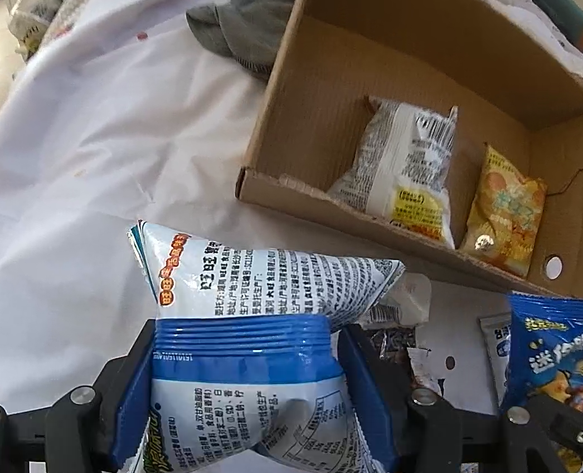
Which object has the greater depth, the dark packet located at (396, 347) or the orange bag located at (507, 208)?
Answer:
orange bag
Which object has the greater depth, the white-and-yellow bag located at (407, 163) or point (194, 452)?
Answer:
white-and-yellow bag located at (407, 163)
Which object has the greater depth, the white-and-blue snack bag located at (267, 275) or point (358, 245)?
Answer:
point (358, 245)
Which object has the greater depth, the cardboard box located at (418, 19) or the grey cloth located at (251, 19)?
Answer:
grey cloth
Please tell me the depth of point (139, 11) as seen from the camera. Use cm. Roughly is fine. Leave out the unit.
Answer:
26
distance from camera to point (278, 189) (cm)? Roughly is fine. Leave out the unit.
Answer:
16
